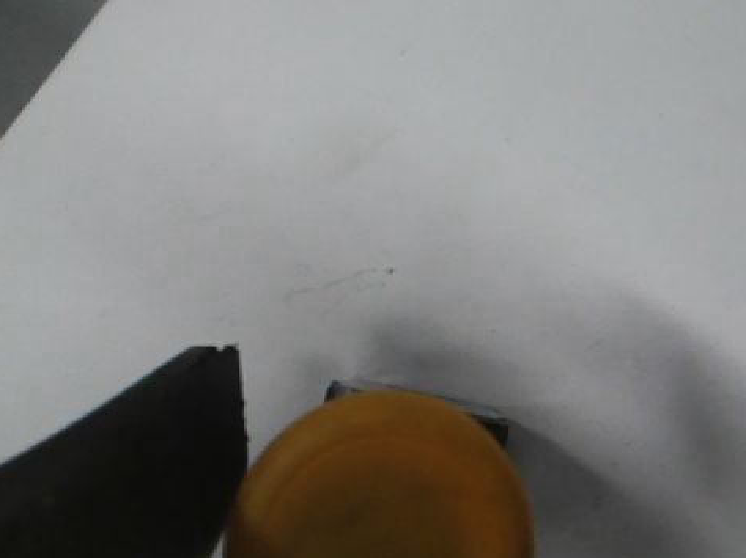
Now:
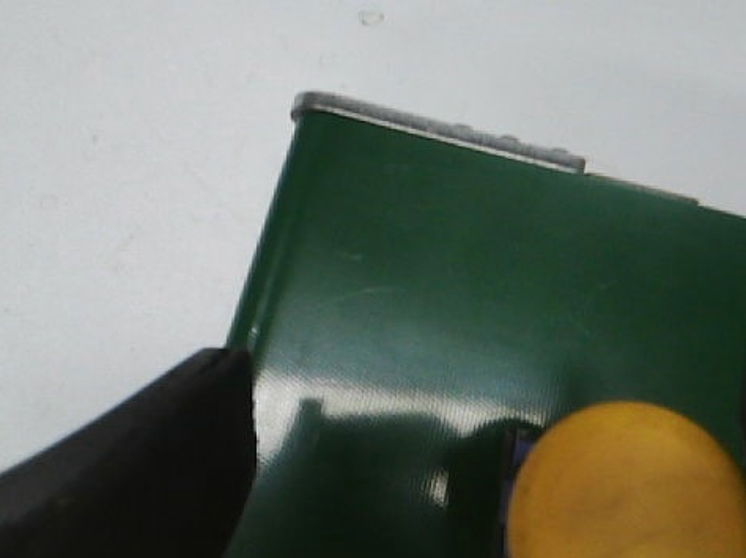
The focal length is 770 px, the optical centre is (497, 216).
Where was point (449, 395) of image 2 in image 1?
out of view
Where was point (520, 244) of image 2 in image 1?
out of view
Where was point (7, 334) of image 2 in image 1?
out of view
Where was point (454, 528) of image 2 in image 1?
out of view
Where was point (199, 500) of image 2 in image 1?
on the gripper
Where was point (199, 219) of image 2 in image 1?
out of view
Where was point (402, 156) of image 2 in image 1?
out of view
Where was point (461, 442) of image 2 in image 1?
out of view
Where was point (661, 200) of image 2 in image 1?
out of view
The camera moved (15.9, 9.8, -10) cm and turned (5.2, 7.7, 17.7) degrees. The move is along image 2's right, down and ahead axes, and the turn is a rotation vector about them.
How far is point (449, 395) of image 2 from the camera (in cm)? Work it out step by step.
Same point in image 1: out of view, so can't triangulate
Depth by eye ≈ 18.8 cm
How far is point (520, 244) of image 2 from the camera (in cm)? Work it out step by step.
Same point in image 1: out of view, so can't triangulate
Depth by eye ≈ 20.0 cm
